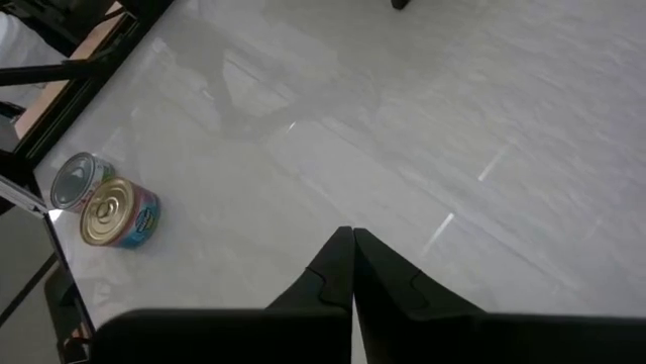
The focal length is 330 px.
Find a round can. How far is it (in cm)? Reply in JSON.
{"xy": [119, 216], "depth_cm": 37.8}
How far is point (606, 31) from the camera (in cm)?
27.8
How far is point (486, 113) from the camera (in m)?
0.295
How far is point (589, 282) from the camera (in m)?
0.226
